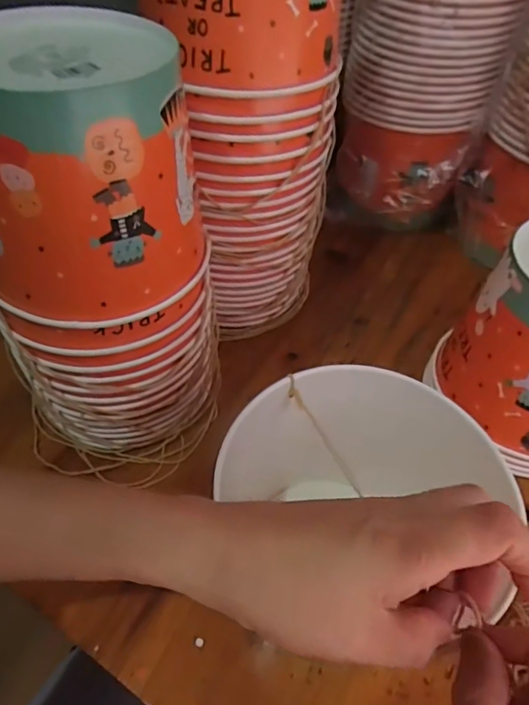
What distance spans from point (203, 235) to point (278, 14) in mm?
150

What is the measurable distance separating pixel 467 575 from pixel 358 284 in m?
0.393

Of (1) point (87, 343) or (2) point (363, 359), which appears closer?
(1) point (87, 343)

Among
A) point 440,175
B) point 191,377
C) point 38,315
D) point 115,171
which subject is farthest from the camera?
point 440,175

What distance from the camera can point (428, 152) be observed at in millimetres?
568

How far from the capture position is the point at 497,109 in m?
0.526

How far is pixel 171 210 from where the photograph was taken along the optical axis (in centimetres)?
30.8

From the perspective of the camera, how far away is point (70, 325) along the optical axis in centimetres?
32.2

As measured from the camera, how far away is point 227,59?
0.349 metres

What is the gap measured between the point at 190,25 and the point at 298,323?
11.14 inches

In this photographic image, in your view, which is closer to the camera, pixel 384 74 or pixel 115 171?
pixel 115 171

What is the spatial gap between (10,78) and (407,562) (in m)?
0.300

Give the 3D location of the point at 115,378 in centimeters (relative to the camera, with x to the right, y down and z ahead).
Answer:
(-11.1, 2.0, 36.5)

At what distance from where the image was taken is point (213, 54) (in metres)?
0.347

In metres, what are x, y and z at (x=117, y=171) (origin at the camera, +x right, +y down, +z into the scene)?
(-0.079, -0.096, 0.266)

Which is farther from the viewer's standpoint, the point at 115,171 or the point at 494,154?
the point at 494,154

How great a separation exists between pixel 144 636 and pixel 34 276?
0.252m

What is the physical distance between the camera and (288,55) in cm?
35.6

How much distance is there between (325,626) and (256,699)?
0.592 ft

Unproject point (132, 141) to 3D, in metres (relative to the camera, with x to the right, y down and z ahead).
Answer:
(-0.070, -0.111, 0.264)

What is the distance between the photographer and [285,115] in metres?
0.392

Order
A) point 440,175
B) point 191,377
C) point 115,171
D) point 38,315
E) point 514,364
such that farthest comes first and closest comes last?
point 440,175, point 191,377, point 514,364, point 38,315, point 115,171

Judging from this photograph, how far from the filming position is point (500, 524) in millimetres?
194
